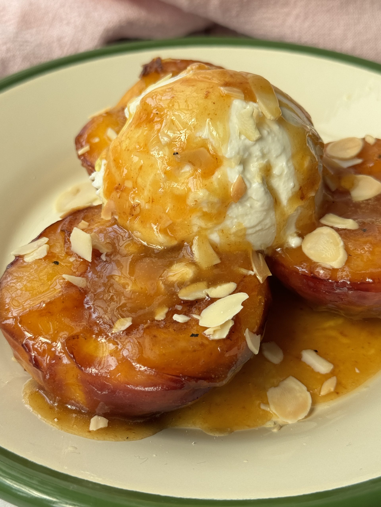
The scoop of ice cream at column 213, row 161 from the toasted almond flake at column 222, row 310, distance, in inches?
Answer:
Just about 1.4 inches.
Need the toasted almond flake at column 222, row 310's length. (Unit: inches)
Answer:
It measures roughly 0.5 inches.
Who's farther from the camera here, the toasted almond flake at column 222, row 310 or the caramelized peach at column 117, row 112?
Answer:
The farther one is the caramelized peach.
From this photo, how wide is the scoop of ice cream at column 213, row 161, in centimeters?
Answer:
Just about 5.6 centimeters.
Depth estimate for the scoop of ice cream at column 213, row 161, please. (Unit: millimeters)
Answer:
Looks like 198 millimeters.
